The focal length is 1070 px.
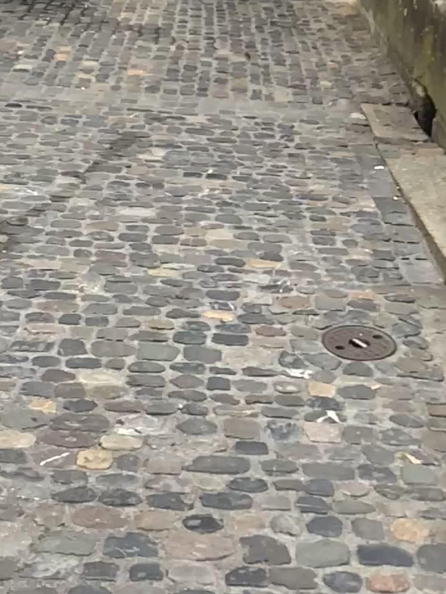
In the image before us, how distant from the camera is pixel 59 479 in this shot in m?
2.53

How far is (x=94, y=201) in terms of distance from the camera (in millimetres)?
4195

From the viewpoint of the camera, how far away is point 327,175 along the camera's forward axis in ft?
15.3

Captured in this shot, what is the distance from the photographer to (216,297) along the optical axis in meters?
3.48

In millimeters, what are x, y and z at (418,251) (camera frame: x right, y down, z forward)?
(720, -168, 3926)

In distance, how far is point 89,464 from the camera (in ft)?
8.50

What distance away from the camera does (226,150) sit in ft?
16.1

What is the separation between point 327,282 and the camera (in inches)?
144

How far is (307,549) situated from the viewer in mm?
2353

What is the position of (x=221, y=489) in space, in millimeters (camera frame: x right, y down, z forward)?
(-4, 451, 2535)

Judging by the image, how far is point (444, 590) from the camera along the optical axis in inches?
88.6

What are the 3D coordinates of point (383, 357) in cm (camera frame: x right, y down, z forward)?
(48, 18, 318)
